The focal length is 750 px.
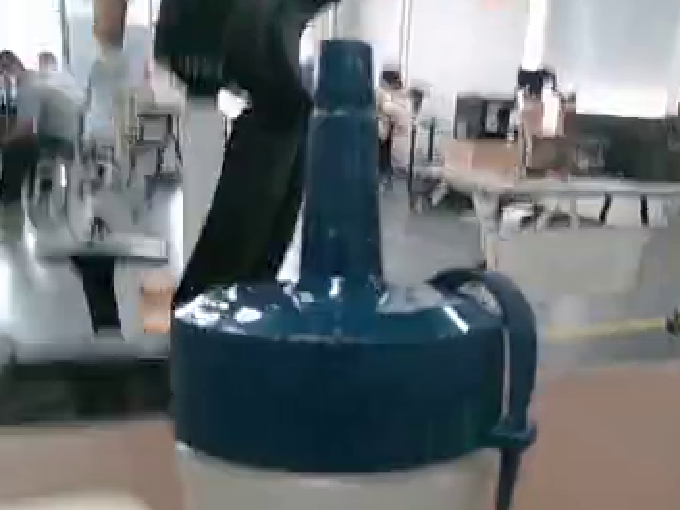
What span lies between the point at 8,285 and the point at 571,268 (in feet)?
8.842

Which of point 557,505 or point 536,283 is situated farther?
point 536,283

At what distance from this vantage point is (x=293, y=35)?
106.3 centimetres

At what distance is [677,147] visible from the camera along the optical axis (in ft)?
8.339

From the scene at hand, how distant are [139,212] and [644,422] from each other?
4811 millimetres

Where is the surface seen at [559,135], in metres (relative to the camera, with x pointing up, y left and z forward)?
(0.398, -0.738, 2.507)

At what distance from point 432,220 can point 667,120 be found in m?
3.259

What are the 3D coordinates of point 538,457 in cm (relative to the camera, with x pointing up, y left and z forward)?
(-15.4, -15.1, 54.6)

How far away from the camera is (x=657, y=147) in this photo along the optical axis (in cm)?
252.8

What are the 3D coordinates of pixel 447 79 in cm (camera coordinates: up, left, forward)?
(143.1, -89.9, 628.4)

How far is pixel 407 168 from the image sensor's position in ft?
21.762

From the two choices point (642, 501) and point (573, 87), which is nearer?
point (642, 501)

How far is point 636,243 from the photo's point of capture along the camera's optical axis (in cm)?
272.0

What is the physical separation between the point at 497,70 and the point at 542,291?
358.9 centimetres

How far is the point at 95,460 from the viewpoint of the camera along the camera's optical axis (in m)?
0.515

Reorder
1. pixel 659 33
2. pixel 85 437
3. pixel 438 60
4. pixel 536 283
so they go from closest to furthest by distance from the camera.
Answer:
pixel 85 437 < pixel 536 283 < pixel 659 33 < pixel 438 60

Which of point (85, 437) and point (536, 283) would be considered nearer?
point (85, 437)

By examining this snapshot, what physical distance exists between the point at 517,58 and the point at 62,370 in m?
5.278

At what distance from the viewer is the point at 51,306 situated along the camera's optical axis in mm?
3488

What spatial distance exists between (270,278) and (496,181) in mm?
1475

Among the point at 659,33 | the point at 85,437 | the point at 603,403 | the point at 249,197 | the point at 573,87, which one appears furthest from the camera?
the point at 573,87

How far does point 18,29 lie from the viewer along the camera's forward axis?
603.4 centimetres

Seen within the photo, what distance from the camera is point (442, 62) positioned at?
20.692ft
